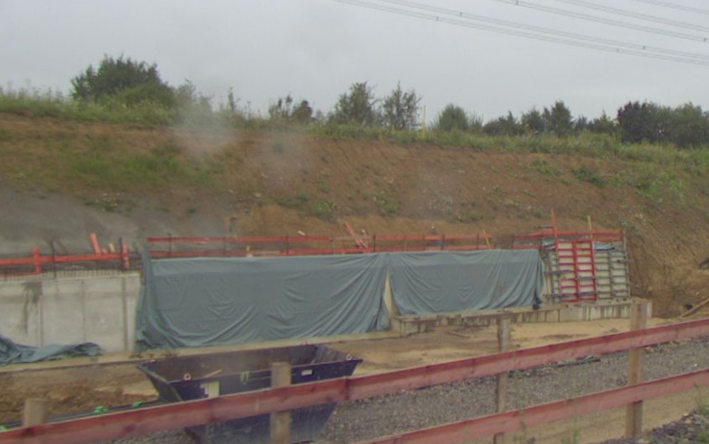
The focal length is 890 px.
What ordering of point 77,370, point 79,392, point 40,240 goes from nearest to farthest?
point 79,392 → point 77,370 → point 40,240

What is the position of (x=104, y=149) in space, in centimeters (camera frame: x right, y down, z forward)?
(-997, -280, 3655)

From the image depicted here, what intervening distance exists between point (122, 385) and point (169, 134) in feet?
56.6

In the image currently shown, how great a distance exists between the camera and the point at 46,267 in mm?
30255

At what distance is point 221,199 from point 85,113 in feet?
23.4

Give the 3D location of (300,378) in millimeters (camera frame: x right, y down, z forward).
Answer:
(-977, 2767, 16536)

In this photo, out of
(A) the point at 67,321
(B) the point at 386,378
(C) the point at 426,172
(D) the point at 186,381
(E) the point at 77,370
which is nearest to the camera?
(D) the point at 186,381

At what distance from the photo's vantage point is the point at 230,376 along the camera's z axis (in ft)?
52.0

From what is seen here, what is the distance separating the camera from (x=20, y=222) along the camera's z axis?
31.2 m

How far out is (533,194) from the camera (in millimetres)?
47890

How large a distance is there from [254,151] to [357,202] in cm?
515

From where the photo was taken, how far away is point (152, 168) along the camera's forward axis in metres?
36.4

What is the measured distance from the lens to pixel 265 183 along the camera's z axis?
38614 mm

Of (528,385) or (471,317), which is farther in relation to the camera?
(471,317)

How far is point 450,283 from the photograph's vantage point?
1477 inches

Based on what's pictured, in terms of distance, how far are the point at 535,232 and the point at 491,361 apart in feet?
58.4

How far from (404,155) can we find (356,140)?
2.74m

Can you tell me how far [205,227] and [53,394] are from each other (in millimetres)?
13346

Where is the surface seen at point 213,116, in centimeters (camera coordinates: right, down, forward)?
(-656, -479, 4260)

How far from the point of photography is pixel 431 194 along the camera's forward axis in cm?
4340

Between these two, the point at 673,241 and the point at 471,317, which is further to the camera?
the point at 673,241

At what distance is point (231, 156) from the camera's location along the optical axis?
129 ft

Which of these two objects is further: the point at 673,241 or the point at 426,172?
the point at 673,241
